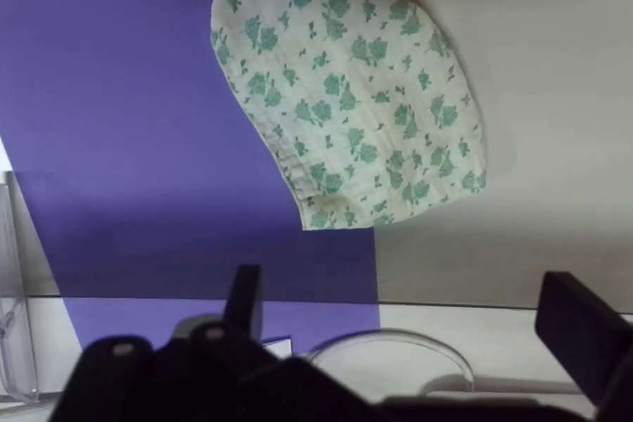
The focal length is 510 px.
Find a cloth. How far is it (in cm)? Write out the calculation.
Position in the image: (342, 71)
Endpoints: (255, 126), (448, 42)
Apparent size = √((448 - 255)² + (126 - 42)²) = 210 px
Actual size ≈ 14.9 cm
Distance = focal length · actual size / apparent size = 510 · 14.9 / 210 = 36.2 cm
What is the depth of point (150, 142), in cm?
37.3
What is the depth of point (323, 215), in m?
0.38
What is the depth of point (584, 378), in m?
0.14
